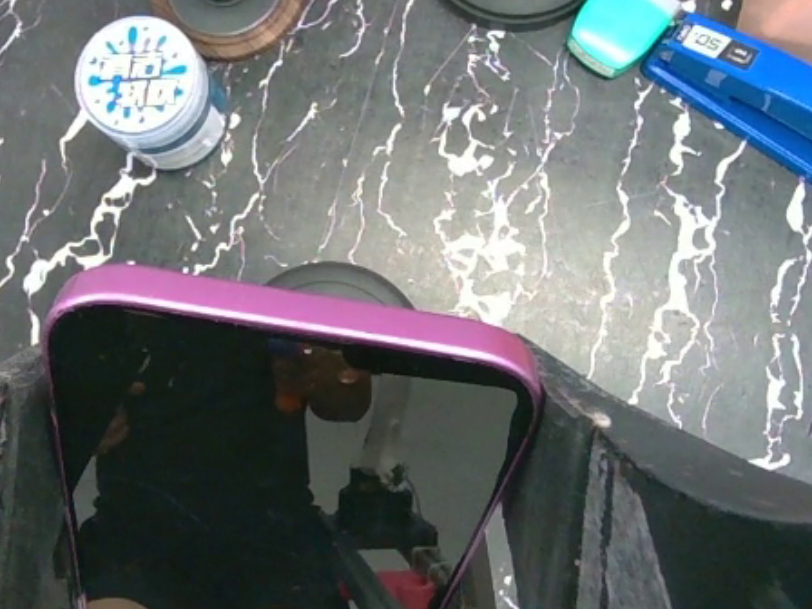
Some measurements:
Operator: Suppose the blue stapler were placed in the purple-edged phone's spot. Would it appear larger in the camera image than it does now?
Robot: yes
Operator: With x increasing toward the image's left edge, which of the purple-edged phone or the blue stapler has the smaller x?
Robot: the blue stapler
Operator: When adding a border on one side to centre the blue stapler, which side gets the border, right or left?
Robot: right
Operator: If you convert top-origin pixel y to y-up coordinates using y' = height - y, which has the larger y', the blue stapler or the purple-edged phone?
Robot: the blue stapler
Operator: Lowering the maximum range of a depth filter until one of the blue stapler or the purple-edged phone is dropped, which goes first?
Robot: the blue stapler
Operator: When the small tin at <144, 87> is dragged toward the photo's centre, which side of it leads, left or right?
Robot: right
